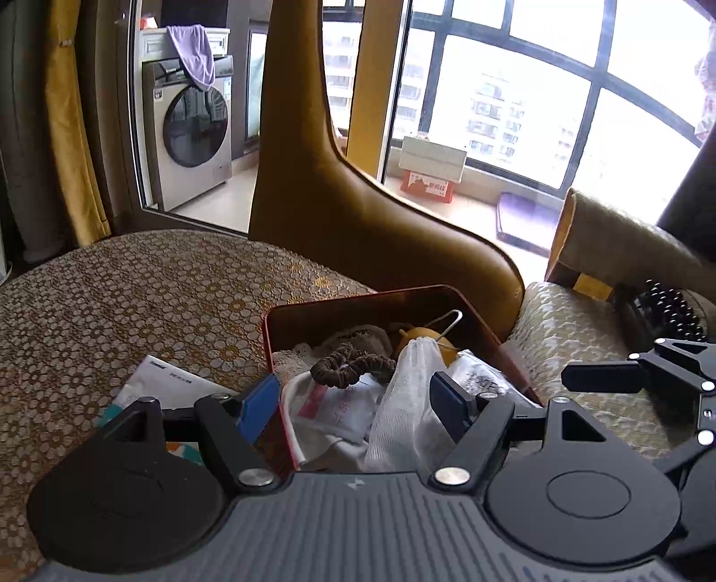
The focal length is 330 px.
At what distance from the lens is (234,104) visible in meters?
1.751

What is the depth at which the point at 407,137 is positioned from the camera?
190.8 centimetres

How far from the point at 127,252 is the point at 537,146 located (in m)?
2.405

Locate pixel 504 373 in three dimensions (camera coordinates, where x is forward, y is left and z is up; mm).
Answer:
(247, -120, -61)

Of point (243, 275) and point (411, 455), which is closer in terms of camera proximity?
point (411, 455)

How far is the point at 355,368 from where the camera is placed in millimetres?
220

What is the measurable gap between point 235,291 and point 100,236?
1376 mm

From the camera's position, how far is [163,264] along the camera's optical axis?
15.64 inches

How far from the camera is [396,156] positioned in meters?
2.149

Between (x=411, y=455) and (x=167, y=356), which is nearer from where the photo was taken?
(x=411, y=455)

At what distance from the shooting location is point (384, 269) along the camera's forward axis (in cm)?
65.8

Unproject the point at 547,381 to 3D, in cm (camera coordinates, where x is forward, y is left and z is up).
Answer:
(40.4, -26.9, -11.6)

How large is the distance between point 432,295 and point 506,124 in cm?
220.6

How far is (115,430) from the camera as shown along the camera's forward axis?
0.224 ft

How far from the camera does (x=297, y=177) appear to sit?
0.653 metres

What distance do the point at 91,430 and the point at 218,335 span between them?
0.164 metres

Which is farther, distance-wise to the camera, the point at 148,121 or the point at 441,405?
the point at 148,121

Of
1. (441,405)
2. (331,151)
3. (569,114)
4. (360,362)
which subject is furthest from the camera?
(569,114)

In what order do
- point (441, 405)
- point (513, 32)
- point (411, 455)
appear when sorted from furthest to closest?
point (513, 32)
point (411, 455)
point (441, 405)

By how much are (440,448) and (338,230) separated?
1.782ft

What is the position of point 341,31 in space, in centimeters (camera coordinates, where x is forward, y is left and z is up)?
(187.1, 10.2, 195.0)

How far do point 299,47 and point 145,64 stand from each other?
3.692 feet

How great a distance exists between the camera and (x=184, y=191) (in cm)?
160.1
